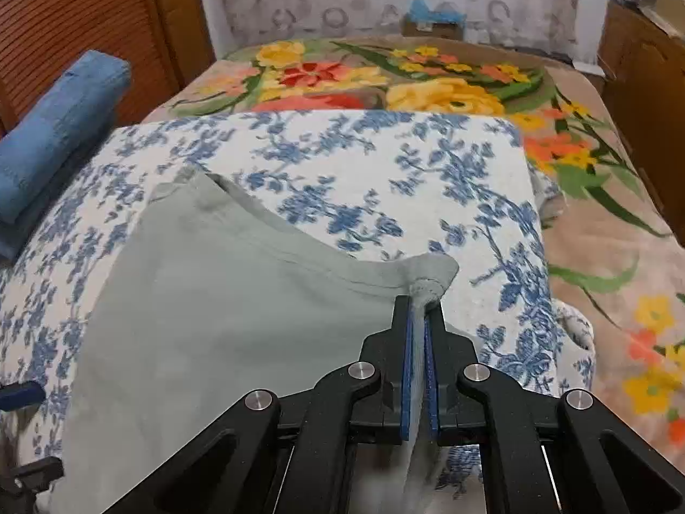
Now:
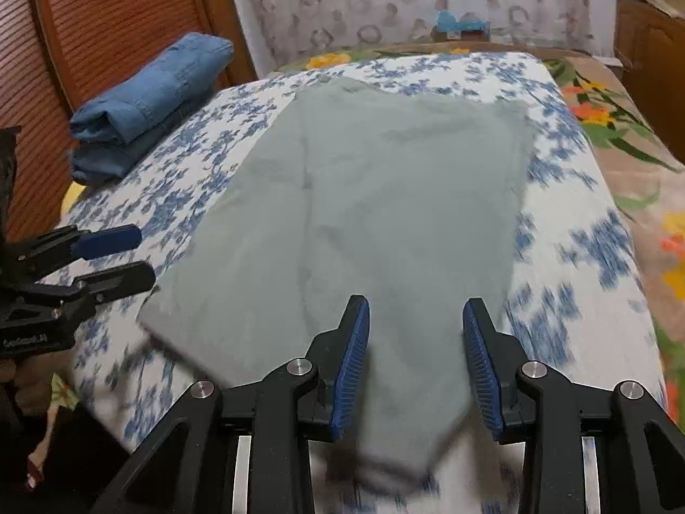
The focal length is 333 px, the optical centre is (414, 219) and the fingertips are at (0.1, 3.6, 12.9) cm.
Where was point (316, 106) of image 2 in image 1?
[166, 232]
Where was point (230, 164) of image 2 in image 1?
[85, 309]
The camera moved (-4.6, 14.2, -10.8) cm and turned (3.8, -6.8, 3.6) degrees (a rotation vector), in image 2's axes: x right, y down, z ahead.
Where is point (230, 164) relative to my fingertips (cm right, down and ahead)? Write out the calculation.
Same point in image 1: (85, 309)
Lens distortion: too large to triangulate
Depth by eye ≈ 27.4 cm
Right of the camera ≈ -17.1 cm
Down from the camera ≈ -5.1 cm
Offset = (right, down, depth) − fingertips = (-17.1, -5.1, 27.4) − (0.1, 3.6, 12.9) = (-17.2, -8.7, 14.5) cm
Between the fingers? no
